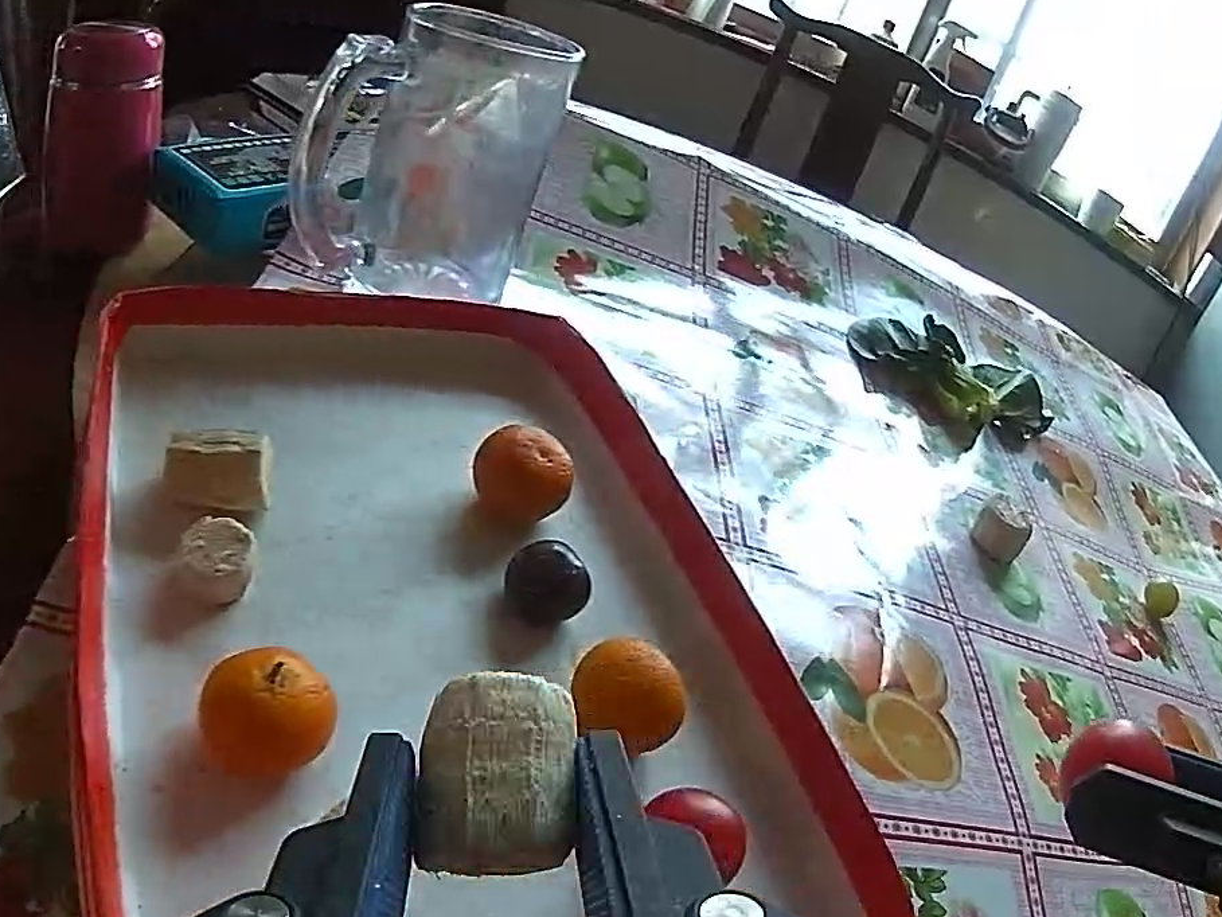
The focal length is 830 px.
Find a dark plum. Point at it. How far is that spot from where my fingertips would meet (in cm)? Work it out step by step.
Where the fingertips would meet: at (487, 759), depth ≈ 13.1 cm
Dark plum: at (546, 580), depth ≈ 26.5 cm
Forward = object depth - fingertip depth = 26.5 - 13.1 = 13.4 cm
Right of the fingertips ≈ 1.9 cm
Down from the fingertips ≈ -2.3 cm
Straight-line distance = √(forward² + right² + down²) = √(13.4² + 1.9² + (-2.3)²) = 13.7 cm
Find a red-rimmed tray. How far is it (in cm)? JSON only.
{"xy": [98, 604], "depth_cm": 21.3}
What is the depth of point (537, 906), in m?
0.203
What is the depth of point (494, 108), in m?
0.315
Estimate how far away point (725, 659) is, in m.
0.274
